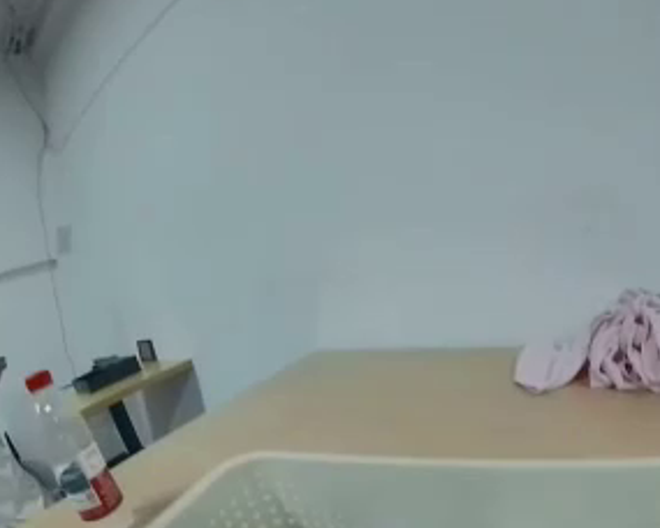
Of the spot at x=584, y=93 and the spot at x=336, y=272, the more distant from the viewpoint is the spot at x=336, y=272.
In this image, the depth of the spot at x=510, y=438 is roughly 402 millimeters.
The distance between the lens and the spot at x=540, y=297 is 750 millimeters.
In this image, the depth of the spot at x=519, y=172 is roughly 756 millimeters.
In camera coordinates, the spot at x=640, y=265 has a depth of 623 millimeters.
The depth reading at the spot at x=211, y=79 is 1225 millimeters.
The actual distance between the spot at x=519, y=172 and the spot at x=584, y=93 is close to 227 millimeters.
